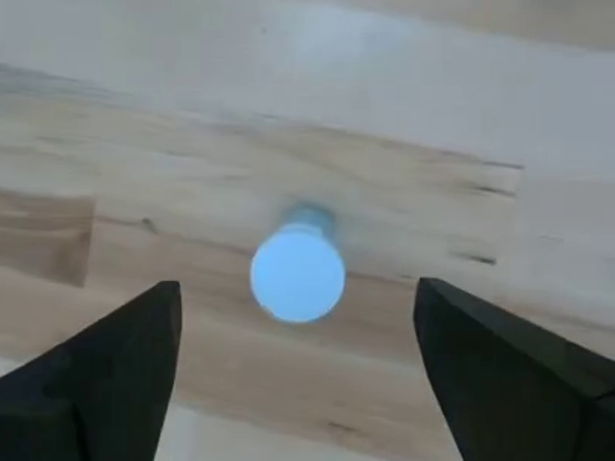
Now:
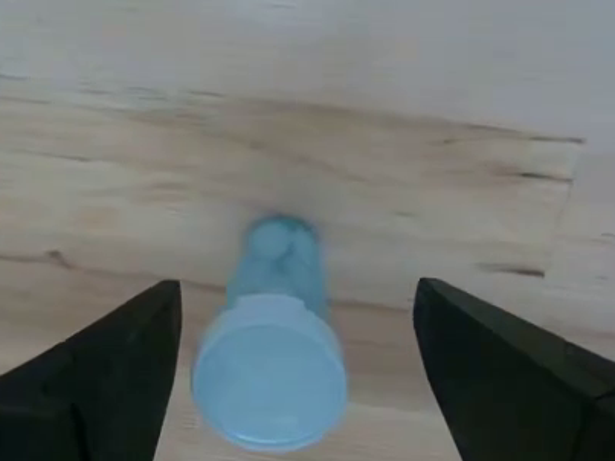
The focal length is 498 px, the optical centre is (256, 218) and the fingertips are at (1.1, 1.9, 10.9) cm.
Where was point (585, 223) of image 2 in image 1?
[527, 227]
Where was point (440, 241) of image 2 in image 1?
[422, 232]
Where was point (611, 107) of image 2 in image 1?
[542, 146]
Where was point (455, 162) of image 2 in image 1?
[432, 176]
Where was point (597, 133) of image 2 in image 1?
[537, 163]
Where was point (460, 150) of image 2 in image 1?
[435, 168]
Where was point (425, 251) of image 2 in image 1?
[411, 238]
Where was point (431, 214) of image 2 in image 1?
[416, 212]
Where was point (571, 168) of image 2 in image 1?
[515, 186]
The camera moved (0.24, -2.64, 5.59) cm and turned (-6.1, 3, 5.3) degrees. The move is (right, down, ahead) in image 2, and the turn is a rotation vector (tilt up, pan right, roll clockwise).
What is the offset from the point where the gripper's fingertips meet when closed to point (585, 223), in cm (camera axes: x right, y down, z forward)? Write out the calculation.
Match in image 1: (527, 227)
Lens distortion: small
With the camera's turn undone = (527, 227) rotated by (6.1, -3, -5.3) degrees = (493, 151)
Shift in x = 493 - 585 = -92 px
Pixels from centre = 493 - 256 = 237 px
Depth = (focal length · move right - pixels from centre · move ahead) / shift = (498 · 0.24 - 237 · 5.59) / (-92) = (119.52 - 1324.83) / (-92) = -1205.31 / (-92) = 13.1 cm
Right of the camera = (x - centre x) · depth / focal length = (585 - 256) · 13.1 / 498 = 8.7 cm
Down from the camera = (y - centre y) · depth / focal length = (223 - 218) · 13.1 / 498 = 0.1 cm
From the fingertips = (right, down, depth) - fingertips = (8.7, 0.1, 13.1) - (1.1, 1.9, 10.9) = (7.6, -1.8, 2.2) cm
Is that point where the fingertips would close? no
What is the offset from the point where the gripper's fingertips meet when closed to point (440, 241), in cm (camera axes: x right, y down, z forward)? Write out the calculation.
Match in image 1: (422, 232)
Lens distortion: small
With the camera's turn undone = (422, 232) rotated by (6.1, -3, -5.3) degrees = (392, 165)
Shift in y = 165 - 241 = -76 px
Pixels from centre = 165 - 218 = -53 px
Depth = (focal length · move down - pixels from centre · move ahead) / shift = (498 · (-2.64) - (-53) · 5.59) / (-76) = (-1314.72 - (-296.27)) / (-76) = -1018.45 / (-76) = 13.4 cm
Right of the camera = (x - centre x) · depth / focal length = (440 - 256) · 13.4 / 498 = 5.0 cm
Down from the camera = (y - centre y) · depth / focal length = (241 - 218) · 13.4 / 498 = 0.6 cm
From the fingertips = (right, down, depth) - fingertips = (5.0, 0.6, 13.4) - (1.1, 1.9, 10.9) = (3.9, -1.3, 2.5) cm
Is that point where the fingertips would close? no
